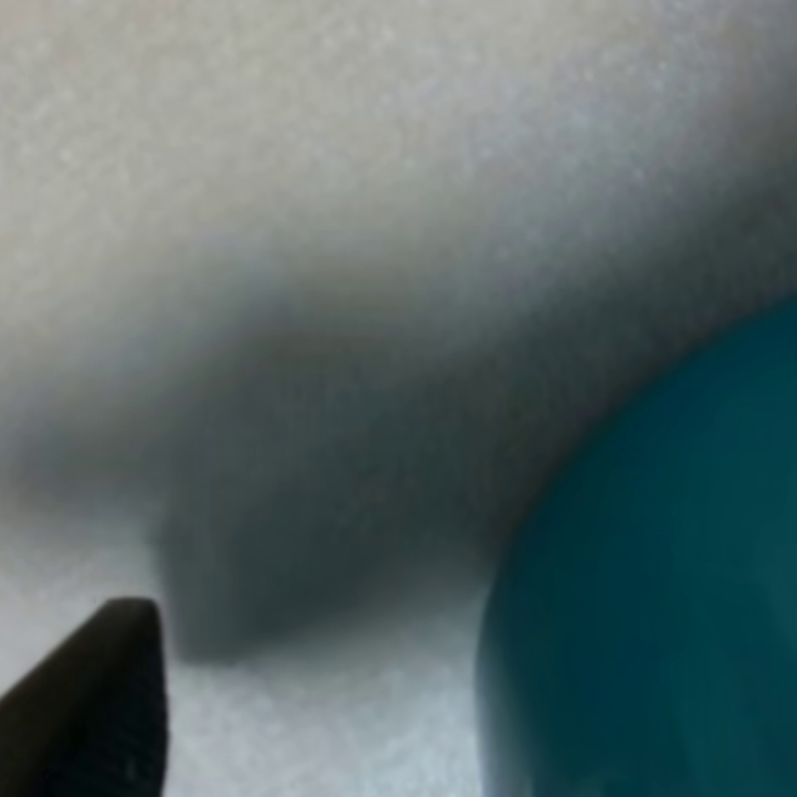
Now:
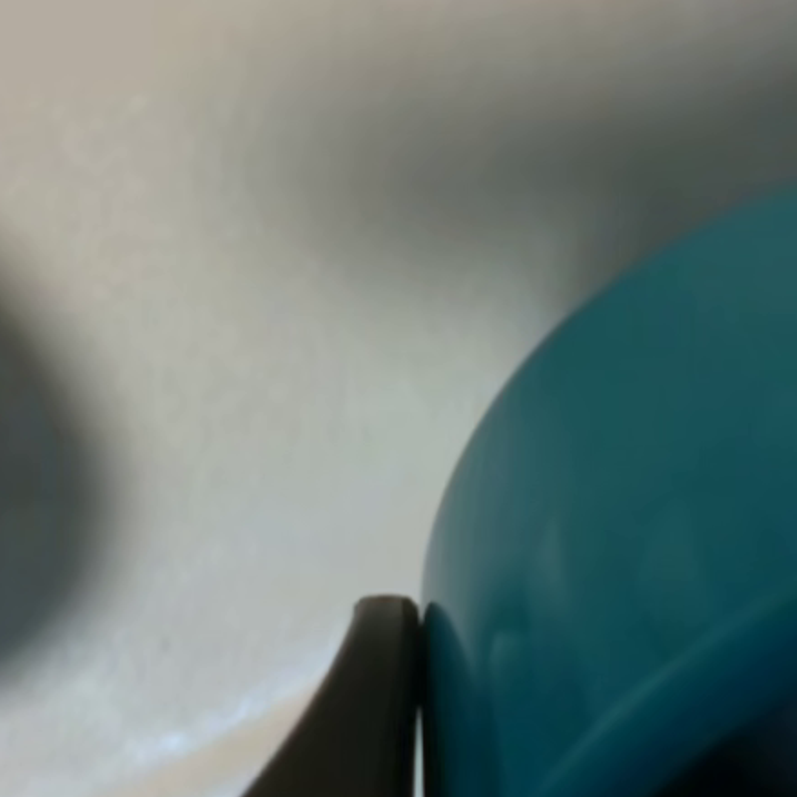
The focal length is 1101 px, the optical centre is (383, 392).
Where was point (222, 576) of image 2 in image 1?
out of view
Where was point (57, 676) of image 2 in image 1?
out of view
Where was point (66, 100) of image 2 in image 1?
out of view
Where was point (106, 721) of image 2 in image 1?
out of view
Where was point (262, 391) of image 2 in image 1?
out of view
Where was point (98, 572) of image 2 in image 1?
out of view
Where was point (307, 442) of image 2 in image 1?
out of view
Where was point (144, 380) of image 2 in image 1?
out of view
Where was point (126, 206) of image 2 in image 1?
out of view
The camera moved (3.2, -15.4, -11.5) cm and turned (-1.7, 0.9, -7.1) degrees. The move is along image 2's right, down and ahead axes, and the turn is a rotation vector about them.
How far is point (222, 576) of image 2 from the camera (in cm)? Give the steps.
Match in image 1: out of view, so can't triangulate
Depth ≈ 18.6 cm
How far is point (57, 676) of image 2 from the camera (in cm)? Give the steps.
Match in image 1: out of view, so can't triangulate
Depth ≈ 19.7 cm
